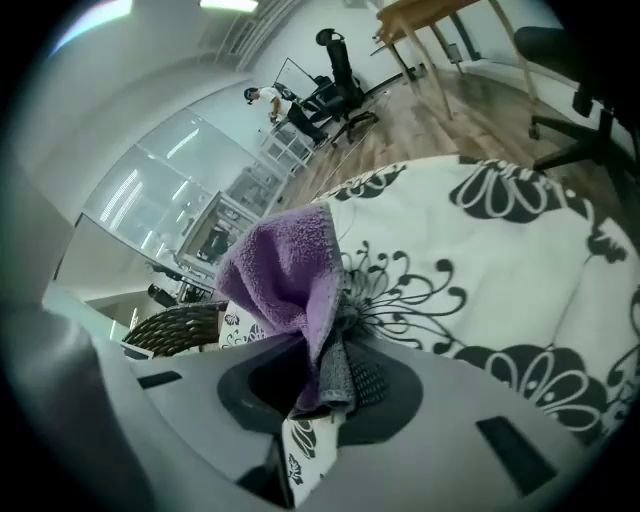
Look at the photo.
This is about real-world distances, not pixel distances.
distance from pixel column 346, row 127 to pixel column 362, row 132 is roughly 0.20 metres
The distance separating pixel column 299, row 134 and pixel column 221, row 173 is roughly 1.47 metres.
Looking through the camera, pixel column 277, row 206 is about 2.08 metres away.
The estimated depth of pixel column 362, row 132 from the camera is 1.34 metres.
